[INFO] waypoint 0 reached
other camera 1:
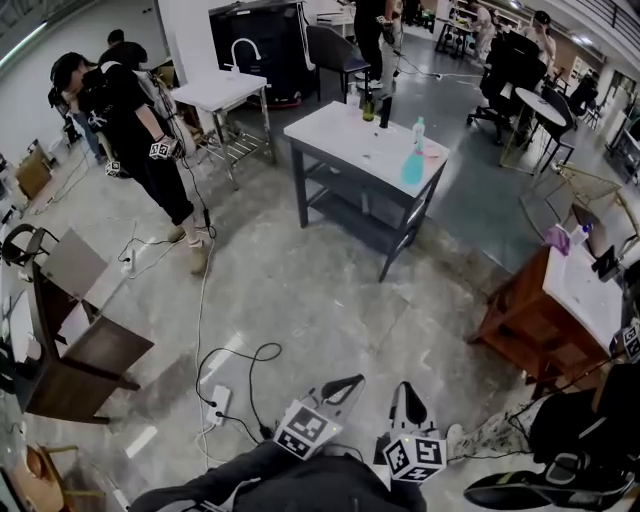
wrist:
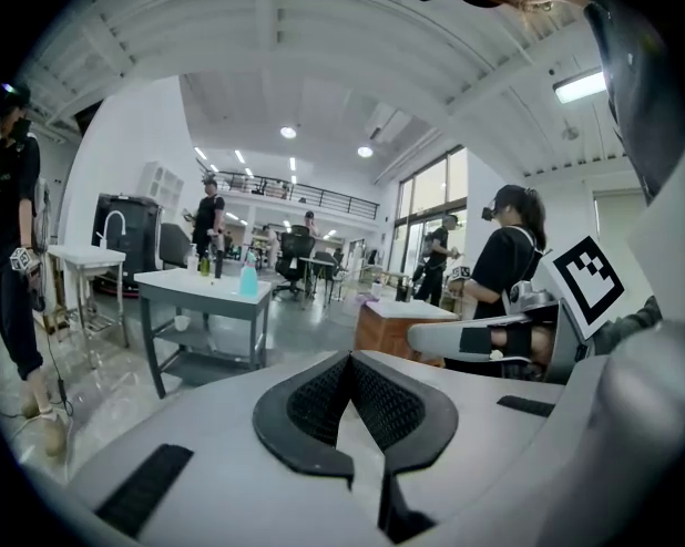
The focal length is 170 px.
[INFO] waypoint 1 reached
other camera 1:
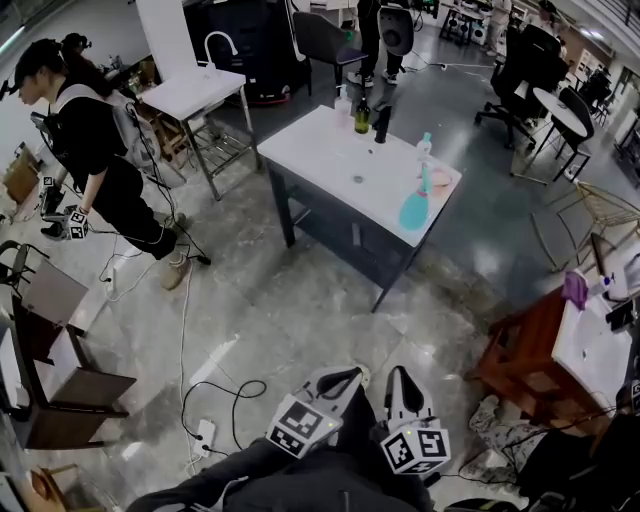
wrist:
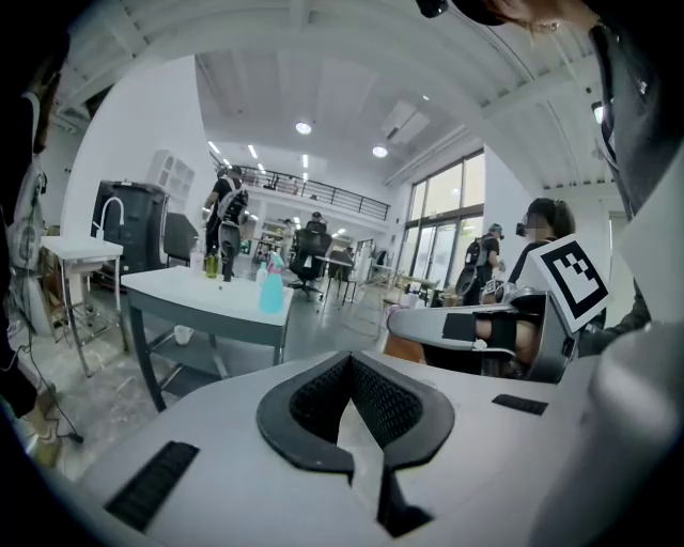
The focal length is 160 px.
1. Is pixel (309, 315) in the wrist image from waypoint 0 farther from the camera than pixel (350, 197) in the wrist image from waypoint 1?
No.
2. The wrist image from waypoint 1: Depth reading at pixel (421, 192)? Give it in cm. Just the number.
531.3
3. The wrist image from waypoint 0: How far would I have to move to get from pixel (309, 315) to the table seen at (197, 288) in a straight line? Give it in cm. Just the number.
142.9
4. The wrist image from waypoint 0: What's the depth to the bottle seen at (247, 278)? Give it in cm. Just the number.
70.4
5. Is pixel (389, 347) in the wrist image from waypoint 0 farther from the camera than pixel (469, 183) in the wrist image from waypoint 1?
No.
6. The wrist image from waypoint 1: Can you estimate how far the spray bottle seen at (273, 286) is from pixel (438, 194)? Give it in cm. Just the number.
568.0
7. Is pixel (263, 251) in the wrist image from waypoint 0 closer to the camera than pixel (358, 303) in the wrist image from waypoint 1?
No.
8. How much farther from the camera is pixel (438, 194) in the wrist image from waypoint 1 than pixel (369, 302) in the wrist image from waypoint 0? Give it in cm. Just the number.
337.2
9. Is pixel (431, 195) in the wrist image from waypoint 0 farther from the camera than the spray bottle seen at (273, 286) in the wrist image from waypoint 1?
Yes.
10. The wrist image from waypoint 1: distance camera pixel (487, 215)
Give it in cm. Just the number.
254.1
